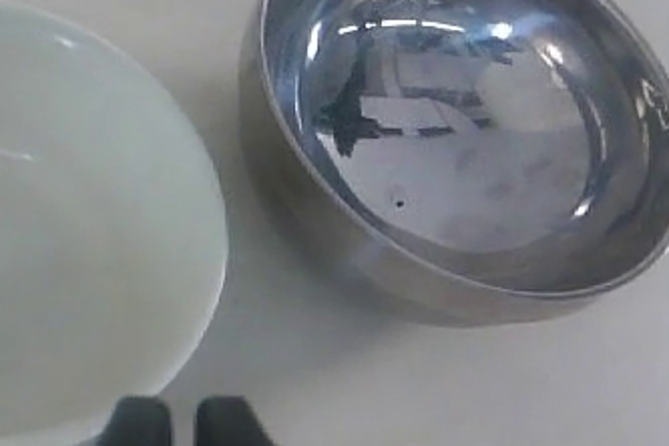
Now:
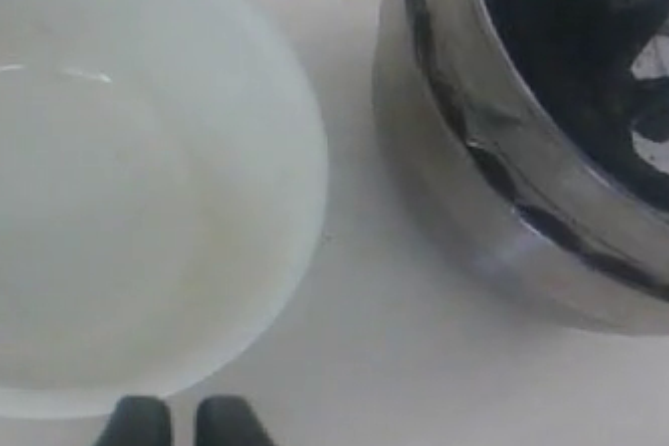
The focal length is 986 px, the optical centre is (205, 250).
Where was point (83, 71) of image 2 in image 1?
[8, 148]
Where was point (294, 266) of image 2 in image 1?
[202, 314]
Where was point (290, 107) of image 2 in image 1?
[194, 175]
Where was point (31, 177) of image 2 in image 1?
out of view
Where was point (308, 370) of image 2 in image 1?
hidden
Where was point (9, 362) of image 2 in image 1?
out of view
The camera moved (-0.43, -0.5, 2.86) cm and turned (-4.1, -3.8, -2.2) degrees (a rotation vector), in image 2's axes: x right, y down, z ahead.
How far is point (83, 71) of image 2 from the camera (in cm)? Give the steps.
In image 1: (8, 148)
Lens distortion: small
Corrected for the turn = (8, 148) rotated by (4.1, 3.8, 2.2) degrees = (79, 71)
Parallax in x = 79 − 83 = -4 px, too small to triangulate
Estimated depth ≈ 26.8 cm
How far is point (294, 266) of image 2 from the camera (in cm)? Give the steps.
In image 1: (202, 314)
Lens distortion: small
Corrected for the turn = (202, 314) rotated by (4.1, 3.8, 2.2) degrees = (266, 244)
Parallax in x = 266 − 294 = -28 px
Pixels from centre = 266 − 205 = 61 px
Depth = (focal length × move right − pixels from centre × move ahead) / parallax = (986 × (-0.43) − 61 × 2.86) / (-28) = (-423.98 − 174.46) / (-28) = -598.44 / (-28) = 21.4 cm
